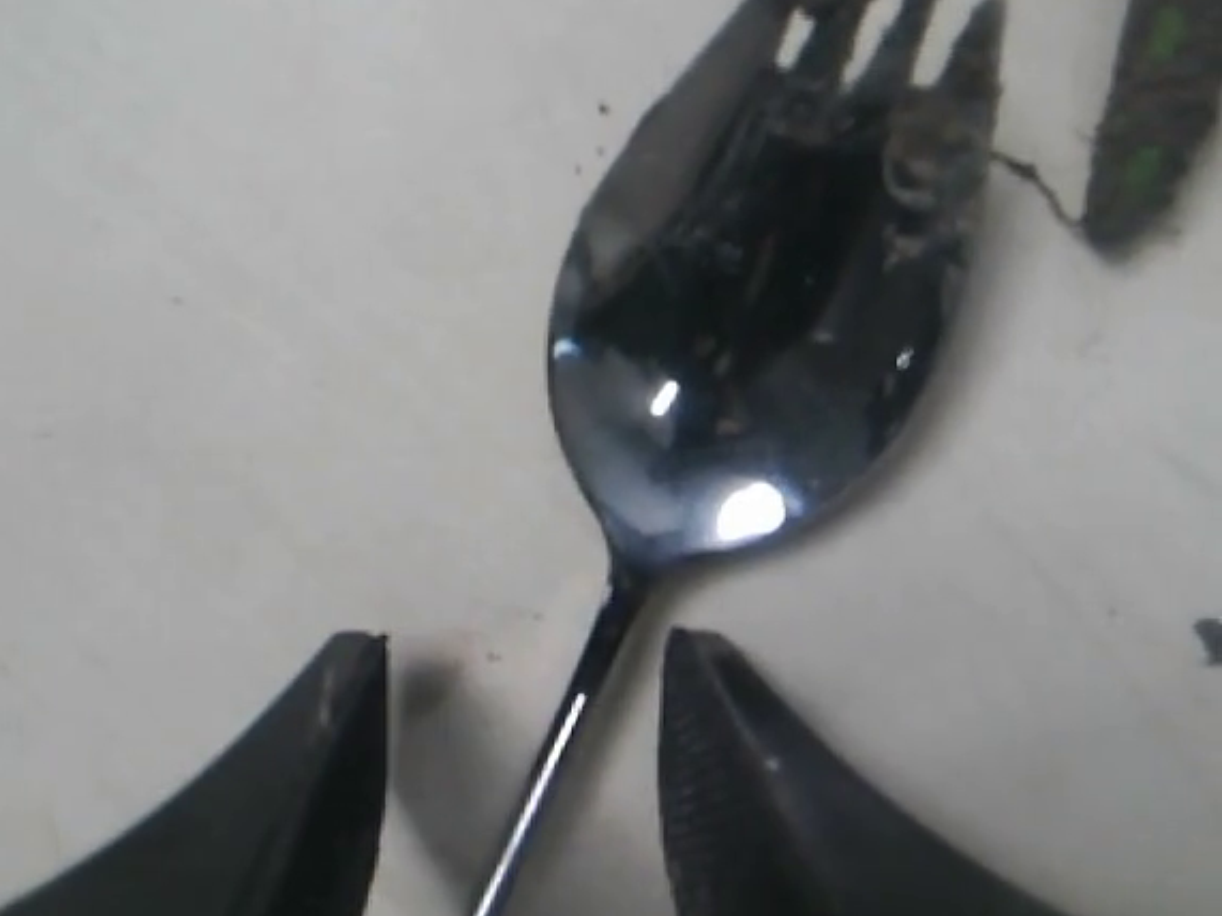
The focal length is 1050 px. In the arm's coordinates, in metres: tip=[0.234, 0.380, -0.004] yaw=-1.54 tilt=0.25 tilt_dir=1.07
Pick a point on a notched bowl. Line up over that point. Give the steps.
Notched bowl: pixel (760, 362)
Where the gripper would land: (537, 687)
Error right in the picture: about 0.022 m
Error up in the picture: about 0.041 m
Picture right, in the arm's axes = (cos(yaw), sin(yaw)) = (cos(-1.54), sin(-1.54)) = (0.031, -1.000)
Picture up, in the arm's axes = (-sin(yaw), cos(yaw)) = (1.000, 0.031)
Move = error right * picture right + error up * picture up = 0.022 * (0.031, -1.000) + 0.041 * (1.000, 0.031) = (0.042, -0.021) m
New position = tip + move = (0.234, 0.380) + (0.042, -0.021) = (0.276, 0.359) m
Length of the move = sqrt(0.042^2 + (-0.021)^2) = 0.047 m
Lined up before the move (within 0.02 m)? 0.047 >= 0.02, so no
